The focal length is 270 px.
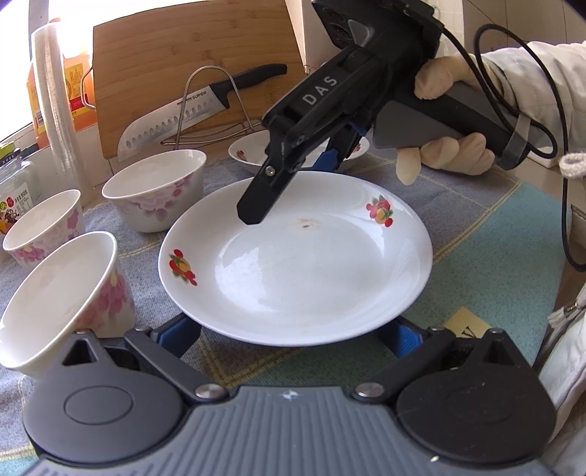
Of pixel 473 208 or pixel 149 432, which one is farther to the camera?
pixel 473 208

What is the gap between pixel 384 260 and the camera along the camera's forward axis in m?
0.17

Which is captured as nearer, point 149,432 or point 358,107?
point 149,432

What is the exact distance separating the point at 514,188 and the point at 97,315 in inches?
18.20

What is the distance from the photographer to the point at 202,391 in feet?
0.20

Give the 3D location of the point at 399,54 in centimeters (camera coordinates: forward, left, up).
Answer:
(12.2, -6.4, 11.2)

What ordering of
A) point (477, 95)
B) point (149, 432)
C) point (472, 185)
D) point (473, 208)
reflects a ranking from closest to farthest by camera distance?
1. point (149, 432)
2. point (477, 95)
3. point (473, 208)
4. point (472, 185)

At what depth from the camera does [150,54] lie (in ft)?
1.00

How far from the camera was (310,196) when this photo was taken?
22.5 centimetres

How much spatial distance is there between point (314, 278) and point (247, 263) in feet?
0.15

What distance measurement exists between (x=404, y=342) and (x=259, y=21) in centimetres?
51.4

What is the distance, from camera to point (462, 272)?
17.7 centimetres

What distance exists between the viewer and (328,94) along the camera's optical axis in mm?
111

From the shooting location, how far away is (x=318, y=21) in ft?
1.48

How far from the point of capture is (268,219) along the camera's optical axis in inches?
8.49

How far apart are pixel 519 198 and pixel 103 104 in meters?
0.60

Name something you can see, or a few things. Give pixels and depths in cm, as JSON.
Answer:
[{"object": "wider bowl", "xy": [158, 190], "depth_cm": 19.8}, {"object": "knife", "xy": [198, 110], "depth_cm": 35.4}, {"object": "cutting board", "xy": [190, 62], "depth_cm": 33.4}, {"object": "floral cup", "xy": [62, 300], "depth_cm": 13.7}]

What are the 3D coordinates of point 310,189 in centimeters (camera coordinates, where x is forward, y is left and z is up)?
(22.7, -1.7, 4.7)
